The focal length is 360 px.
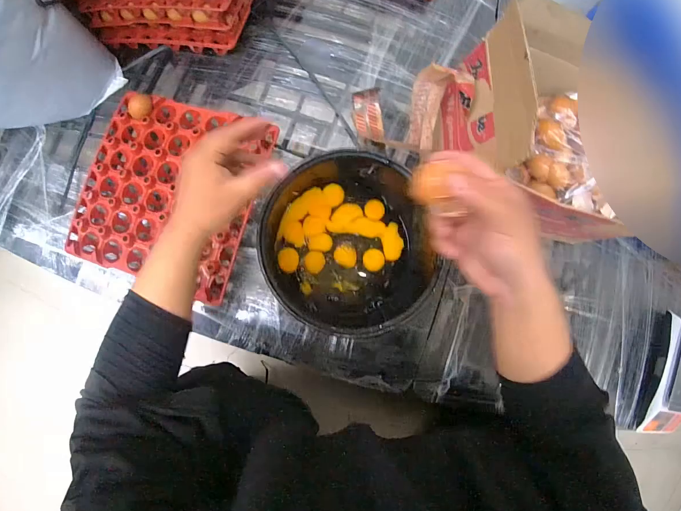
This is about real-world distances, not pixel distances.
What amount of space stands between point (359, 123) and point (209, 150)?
1.137 ft

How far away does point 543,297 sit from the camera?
0.230 metres

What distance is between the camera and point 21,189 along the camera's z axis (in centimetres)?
46.6

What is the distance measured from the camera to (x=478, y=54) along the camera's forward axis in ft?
1.231

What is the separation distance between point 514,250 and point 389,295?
0.322 m

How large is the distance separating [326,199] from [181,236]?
0.290 meters

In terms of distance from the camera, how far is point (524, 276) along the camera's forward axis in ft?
0.737

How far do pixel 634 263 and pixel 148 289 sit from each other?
1008 mm

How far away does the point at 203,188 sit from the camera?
0.282 m

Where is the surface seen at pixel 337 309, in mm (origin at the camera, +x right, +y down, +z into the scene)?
(-4, 80, 522)

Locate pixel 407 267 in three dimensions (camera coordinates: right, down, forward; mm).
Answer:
(103, 18, 542)

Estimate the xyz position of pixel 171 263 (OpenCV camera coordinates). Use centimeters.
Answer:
(-14.5, 0.6, 27.9)

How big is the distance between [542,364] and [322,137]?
472mm

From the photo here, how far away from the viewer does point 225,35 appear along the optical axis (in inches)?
19.71

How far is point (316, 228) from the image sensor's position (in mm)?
530

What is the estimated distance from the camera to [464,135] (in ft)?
1.363

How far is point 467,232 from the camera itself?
253 mm
